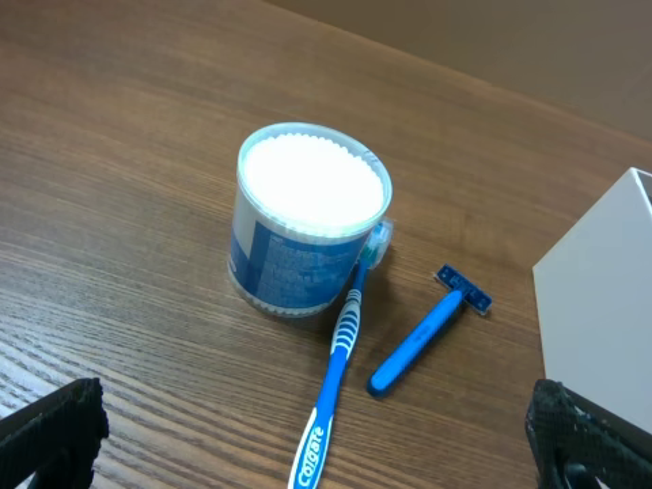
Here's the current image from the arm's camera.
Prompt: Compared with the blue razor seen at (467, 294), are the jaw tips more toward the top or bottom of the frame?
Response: The jaw tips are closer to the bottom edge than the blue razor seen at (467, 294).

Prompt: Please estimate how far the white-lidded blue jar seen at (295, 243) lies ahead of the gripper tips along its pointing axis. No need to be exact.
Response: Close to 12 centimetres.

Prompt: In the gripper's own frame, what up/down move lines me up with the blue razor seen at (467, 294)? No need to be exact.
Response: The TCP, moving up or down in the end effector's frame to center on the blue razor seen at (467, 294), needs to go 9 centimetres down.

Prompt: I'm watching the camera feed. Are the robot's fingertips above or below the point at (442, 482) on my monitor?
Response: The robot's fingertips appear above the point at (442, 482) in the image.

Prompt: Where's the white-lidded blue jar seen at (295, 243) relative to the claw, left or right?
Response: For the white-lidded blue jar seen at (295, 243), it's left.

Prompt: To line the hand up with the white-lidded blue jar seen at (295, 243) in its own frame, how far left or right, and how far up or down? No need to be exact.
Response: To center the white-lidded blue jar seen at (295, 243) on the tool axis, the gripper moves 1 centimetre left and 2 centimetres down.

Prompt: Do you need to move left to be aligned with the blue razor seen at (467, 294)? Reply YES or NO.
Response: NO

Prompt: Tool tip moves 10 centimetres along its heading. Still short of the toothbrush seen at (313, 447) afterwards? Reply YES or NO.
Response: NO

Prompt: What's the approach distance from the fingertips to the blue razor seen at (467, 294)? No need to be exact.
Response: About 18 centimetres.

